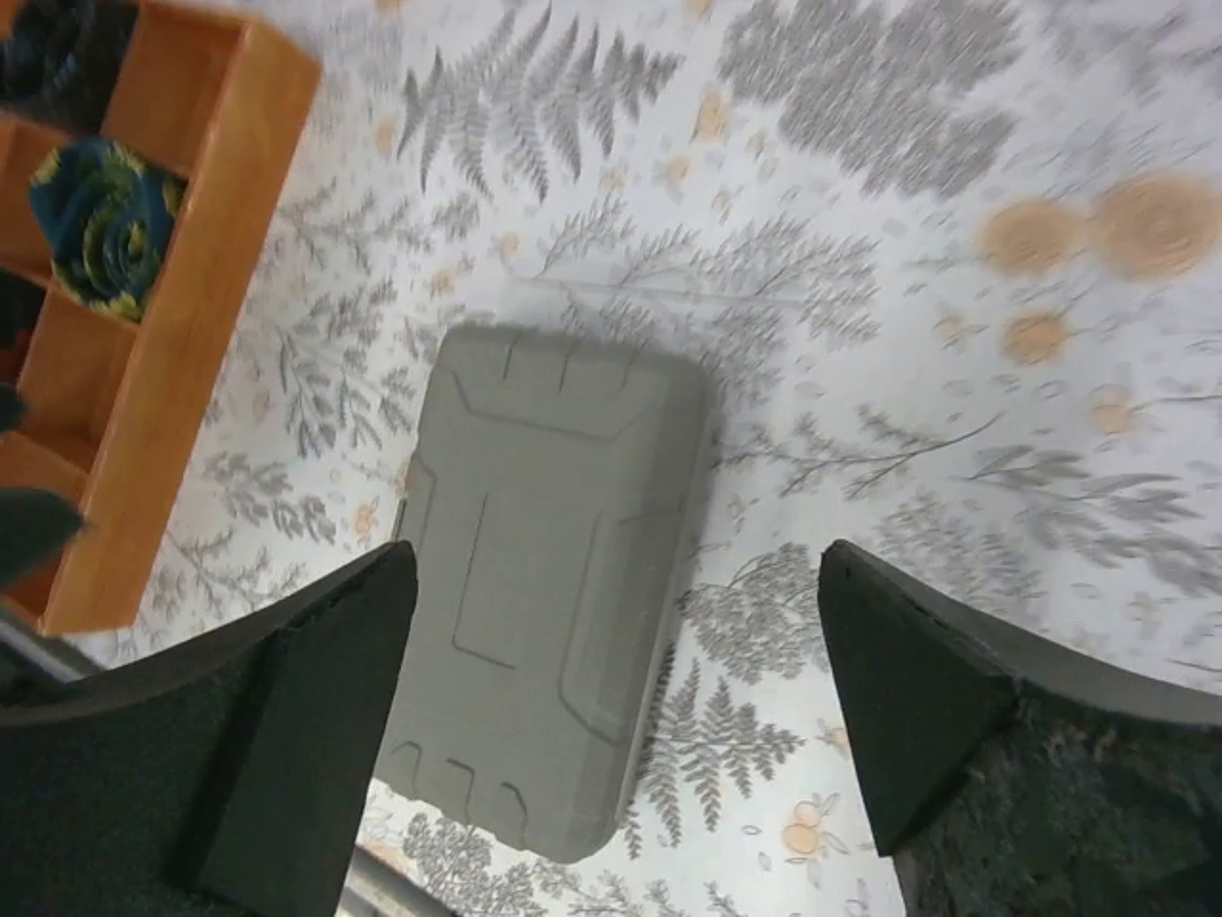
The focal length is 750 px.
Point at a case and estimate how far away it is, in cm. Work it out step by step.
Position in the image: (558, 463)
Opposite edges: (481, 826), (587, 343)
Apparent span = √((587 − 481)² + (826 − 343)²) = 494 px
True span ≈ 19.1 cm
Depth = focal length × true span ÷ apparent span = 750 × 19.1 ÷ 494 = 29.0 cm
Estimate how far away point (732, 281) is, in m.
0.319
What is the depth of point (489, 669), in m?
0.291
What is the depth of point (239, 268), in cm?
41.8
